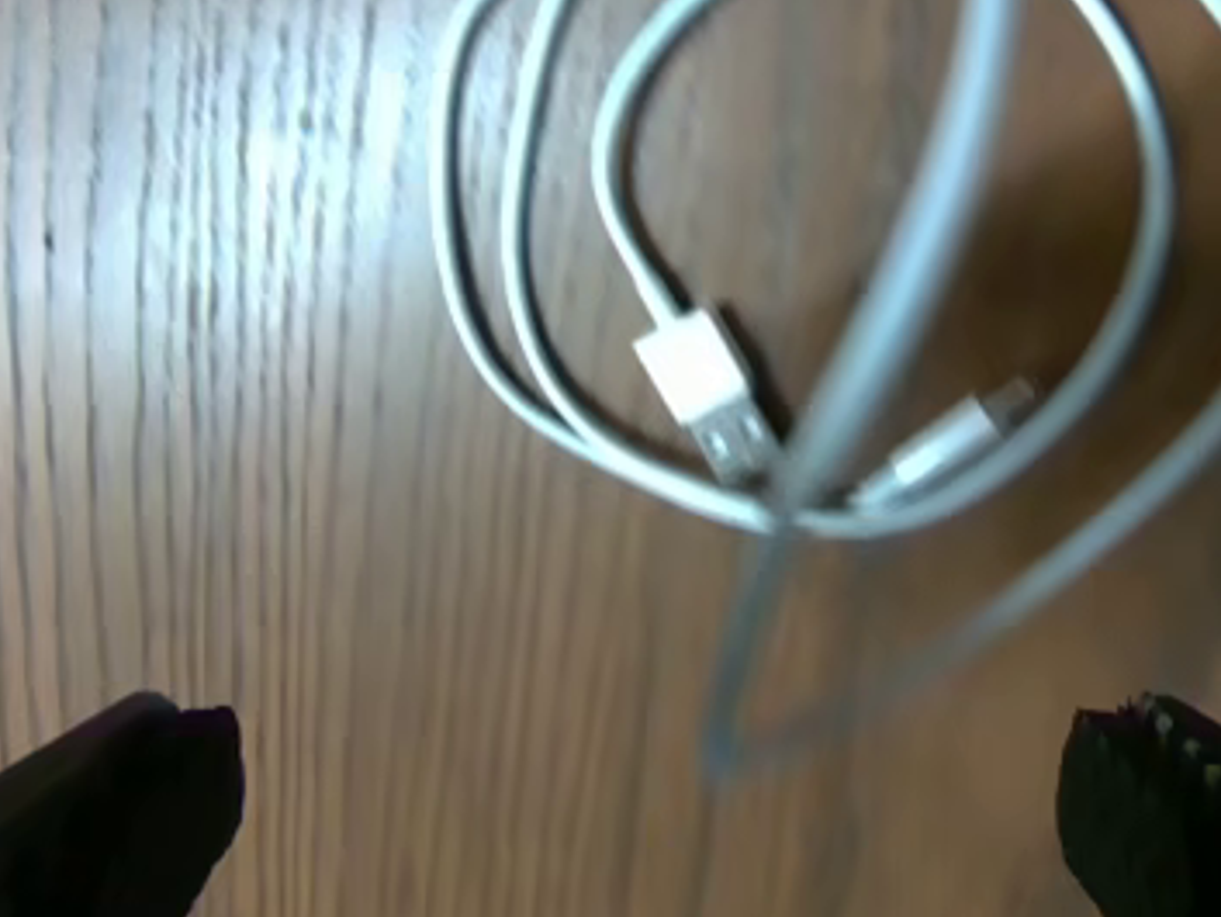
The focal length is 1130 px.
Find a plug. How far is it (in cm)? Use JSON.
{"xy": [690, 358], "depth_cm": 17.3}
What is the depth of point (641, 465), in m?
0.181
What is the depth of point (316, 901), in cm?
23.0
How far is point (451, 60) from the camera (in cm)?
16.9
